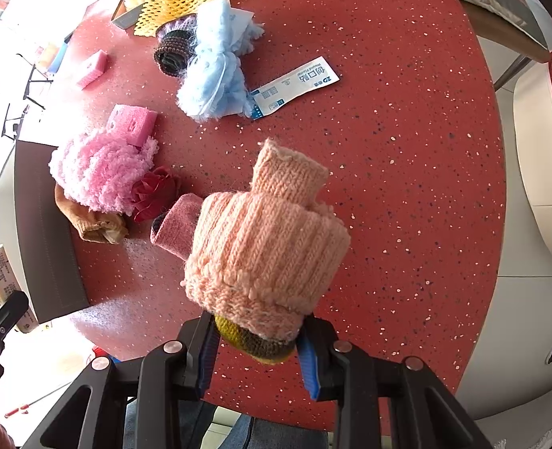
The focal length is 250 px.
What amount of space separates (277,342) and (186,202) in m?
0.139

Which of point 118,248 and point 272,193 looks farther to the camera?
point 118,248

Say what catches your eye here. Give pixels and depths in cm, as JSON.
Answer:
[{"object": "rolled pink sock", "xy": [266, 253], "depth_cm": 7.7}]

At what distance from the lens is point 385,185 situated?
0.188 meters

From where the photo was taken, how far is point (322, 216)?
0.269 ft

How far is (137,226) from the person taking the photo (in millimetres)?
246

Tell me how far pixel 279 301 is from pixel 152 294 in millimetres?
223

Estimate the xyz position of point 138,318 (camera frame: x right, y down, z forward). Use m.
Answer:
(-0.167, 0.114, 0.251)

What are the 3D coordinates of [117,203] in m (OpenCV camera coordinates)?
(-0.147, -0.022, 0.195)

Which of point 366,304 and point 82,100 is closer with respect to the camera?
point 366,304

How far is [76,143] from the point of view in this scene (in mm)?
188

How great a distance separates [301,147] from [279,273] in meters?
0.151

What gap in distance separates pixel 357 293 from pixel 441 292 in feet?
0.264

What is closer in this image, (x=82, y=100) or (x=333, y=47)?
(x=333, y=47)

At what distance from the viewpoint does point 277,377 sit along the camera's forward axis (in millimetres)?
213

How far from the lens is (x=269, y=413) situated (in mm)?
215

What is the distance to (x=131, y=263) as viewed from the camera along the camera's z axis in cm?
25.0

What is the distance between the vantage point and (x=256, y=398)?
0.217 m
